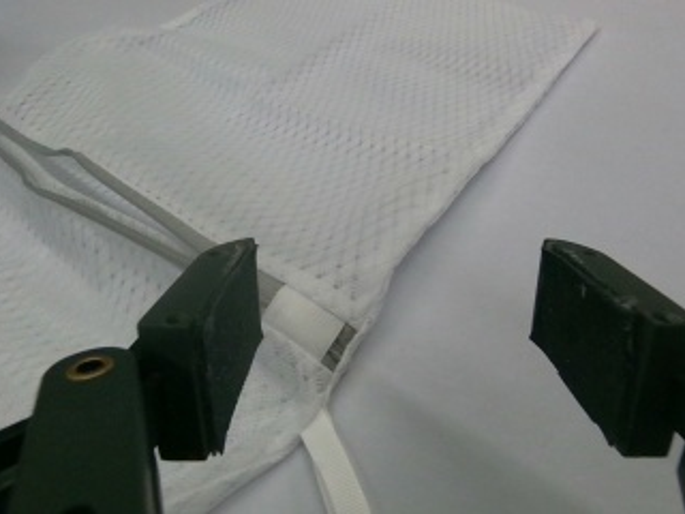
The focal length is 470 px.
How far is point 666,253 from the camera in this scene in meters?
0.168

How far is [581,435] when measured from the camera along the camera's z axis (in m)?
0.130

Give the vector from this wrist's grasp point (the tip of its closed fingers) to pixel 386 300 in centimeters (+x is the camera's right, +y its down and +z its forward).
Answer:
(0.0, 1.0, 5.9)

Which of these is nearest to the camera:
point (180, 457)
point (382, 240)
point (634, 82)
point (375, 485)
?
point (180, 457)

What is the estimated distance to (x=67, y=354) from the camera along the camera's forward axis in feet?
0.566

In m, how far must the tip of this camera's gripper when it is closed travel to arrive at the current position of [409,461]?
0.056

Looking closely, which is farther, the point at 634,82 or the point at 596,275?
the point at 634,82

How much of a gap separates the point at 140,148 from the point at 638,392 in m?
0.254

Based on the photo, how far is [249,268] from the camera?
97 mm

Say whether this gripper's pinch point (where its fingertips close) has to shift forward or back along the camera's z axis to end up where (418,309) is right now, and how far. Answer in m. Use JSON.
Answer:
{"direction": "forward", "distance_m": 0.054}

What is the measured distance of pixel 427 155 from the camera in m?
0.226

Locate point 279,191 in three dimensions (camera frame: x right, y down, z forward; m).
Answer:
(-0.029, -0.030, 0.219)

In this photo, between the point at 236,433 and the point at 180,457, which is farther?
the point at 236,433

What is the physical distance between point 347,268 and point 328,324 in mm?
27

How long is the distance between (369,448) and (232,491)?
0.131 ft

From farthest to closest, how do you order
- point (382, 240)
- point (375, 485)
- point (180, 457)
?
point (382, 240) → point (375, 485) → point (180, 457)

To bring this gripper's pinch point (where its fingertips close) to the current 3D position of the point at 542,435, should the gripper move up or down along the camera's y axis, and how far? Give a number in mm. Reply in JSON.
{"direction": "down", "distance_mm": 46}

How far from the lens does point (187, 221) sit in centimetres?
20.8

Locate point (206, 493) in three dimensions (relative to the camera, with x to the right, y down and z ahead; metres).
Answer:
(-0.038, 0.066, 0.132)

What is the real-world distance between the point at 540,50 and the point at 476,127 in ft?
0.315

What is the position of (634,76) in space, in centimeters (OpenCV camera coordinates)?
(16.7, -10.3, 25.4)

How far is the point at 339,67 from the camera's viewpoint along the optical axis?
298 mm

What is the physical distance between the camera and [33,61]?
371mm

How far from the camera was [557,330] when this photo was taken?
0.088 meters

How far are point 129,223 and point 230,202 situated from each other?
44mm

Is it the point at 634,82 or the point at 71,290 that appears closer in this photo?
the point at 71,290

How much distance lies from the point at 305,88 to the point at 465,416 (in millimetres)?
218
